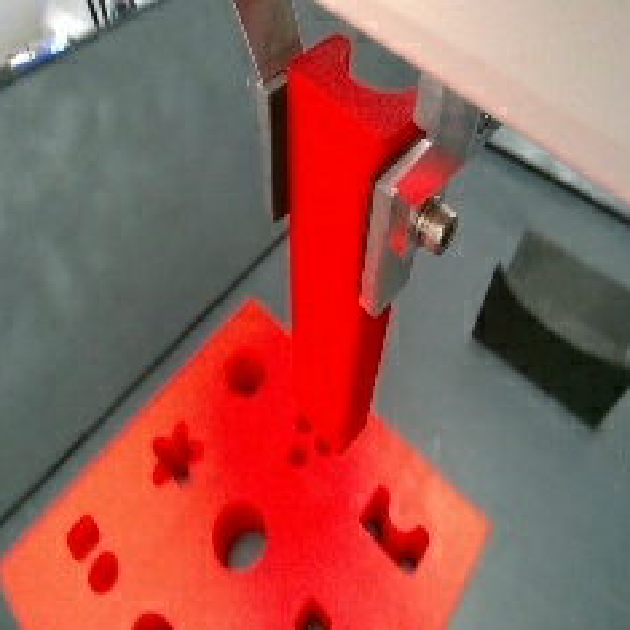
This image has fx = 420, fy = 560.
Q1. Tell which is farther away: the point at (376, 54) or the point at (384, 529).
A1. the point at (376, 54)

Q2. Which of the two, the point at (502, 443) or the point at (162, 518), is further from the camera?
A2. the point at (502, 443)

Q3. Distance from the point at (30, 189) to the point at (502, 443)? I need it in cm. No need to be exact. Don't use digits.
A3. forty-three centimetres

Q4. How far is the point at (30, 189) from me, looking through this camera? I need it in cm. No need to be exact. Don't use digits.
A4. thirty-four centimetres

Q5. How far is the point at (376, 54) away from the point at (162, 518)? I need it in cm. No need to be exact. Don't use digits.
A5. forty-nine centimetres

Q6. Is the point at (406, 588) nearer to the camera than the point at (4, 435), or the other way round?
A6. the point at (406, 588)

